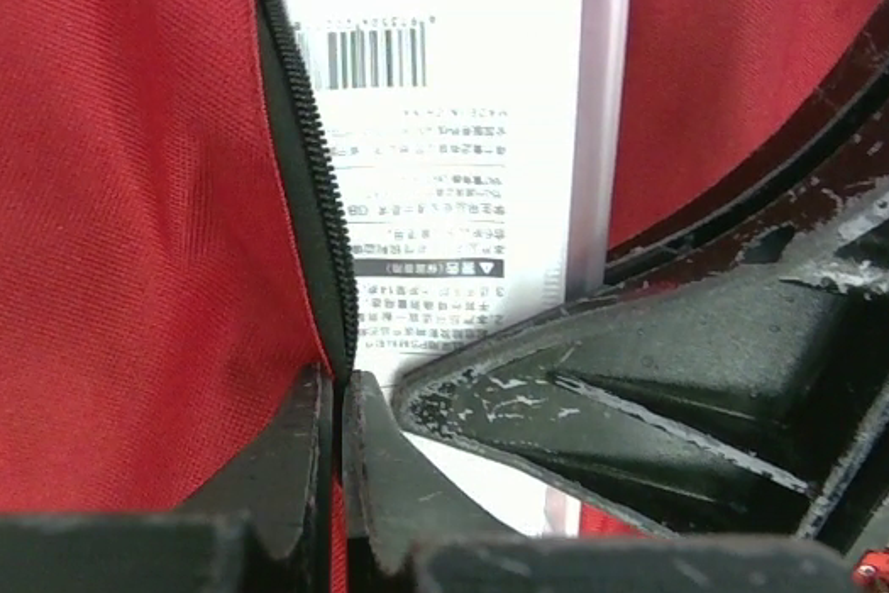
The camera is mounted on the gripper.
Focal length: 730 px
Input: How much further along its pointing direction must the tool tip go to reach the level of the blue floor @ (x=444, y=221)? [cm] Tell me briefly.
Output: I can't tell, because I don't see any blue floor.
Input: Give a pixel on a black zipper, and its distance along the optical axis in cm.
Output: (x=310, y=141), 14.1 cm
